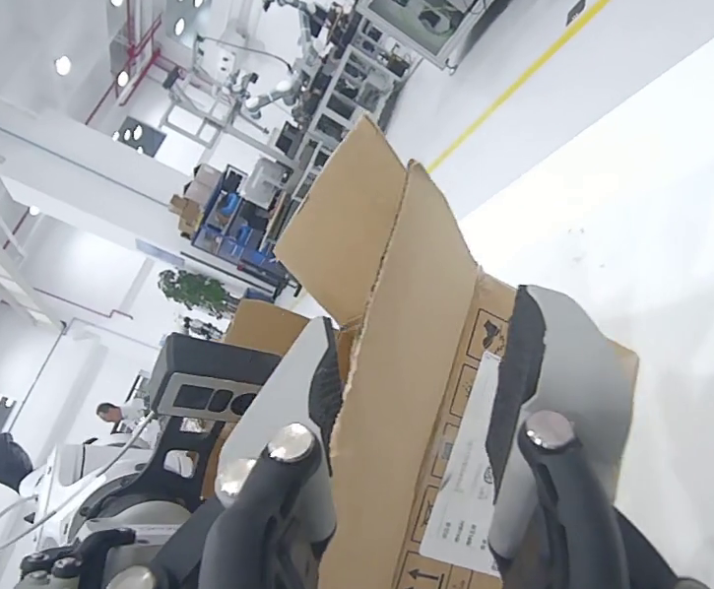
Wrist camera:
[request] How far apart are the spot at (140, 30) and the spot at (91, 70) in real space, point to point? Use a full sentence.
[reply] The spot at (140, 30) and the spot at (91, 70) are 3.0 ft apart.
[request] Along the viewing direction, how far away is the spot at (215, 93)? Use a full sentence.
[reply] The camera sees the spot at (215, 93) at a depth of 19.9 ft.
[request] How far is the spot at (140, 30) from where the picture was taken? Use a full sentence.
[reply] In this image, the depth of the spot at (140, 30) is roughly 22.5 ft.
[request] The spot at (351, 217) or the spot at (512, 46): which one is farther away from the camera? Use a full sentence.
[reply] Checking the spot at (351, 217) against the spot at (512, 46), the farther from the camera turns out to be the spot at (512, 46).
[request] Give me the depth of the spot at (93, 21). Use a full sentence.
[reply] The camera is separated from the spot at (93, 21) by 20.5 ft.
